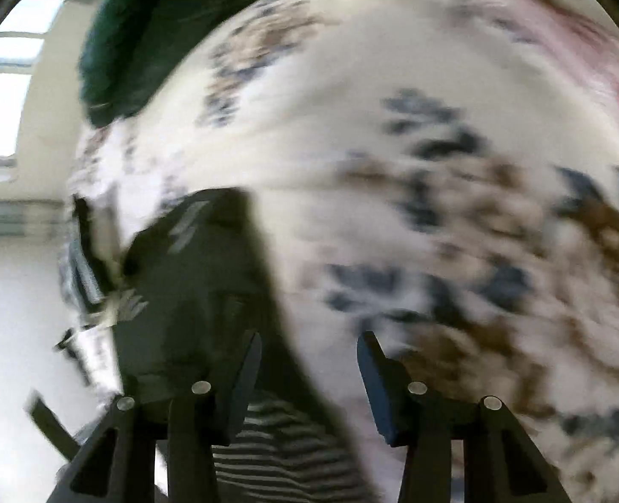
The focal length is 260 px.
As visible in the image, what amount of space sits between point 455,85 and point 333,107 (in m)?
0.12

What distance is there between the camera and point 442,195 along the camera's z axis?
18.8cm

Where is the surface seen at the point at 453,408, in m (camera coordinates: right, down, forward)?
(0.046, 0.049, 0.063)

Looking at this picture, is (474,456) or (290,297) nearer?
(474,456)

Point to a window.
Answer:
[0, 87]

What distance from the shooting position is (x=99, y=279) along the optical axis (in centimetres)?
46.0

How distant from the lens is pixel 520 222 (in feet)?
0.51

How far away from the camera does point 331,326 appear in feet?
0.77

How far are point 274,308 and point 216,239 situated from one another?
10.2 centimetres

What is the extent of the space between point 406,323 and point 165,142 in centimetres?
45.5

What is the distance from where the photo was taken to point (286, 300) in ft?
0.85

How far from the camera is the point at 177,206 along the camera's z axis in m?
0.35

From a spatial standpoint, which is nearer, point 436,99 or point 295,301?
point 436,99

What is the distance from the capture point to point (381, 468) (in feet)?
0.66

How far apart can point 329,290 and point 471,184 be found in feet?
0.51

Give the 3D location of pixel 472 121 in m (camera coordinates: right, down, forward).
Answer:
(0.138, -0.112, 0.170)

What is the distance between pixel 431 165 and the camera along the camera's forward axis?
0.626 ft

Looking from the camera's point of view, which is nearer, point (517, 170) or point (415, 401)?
point (415, 401)
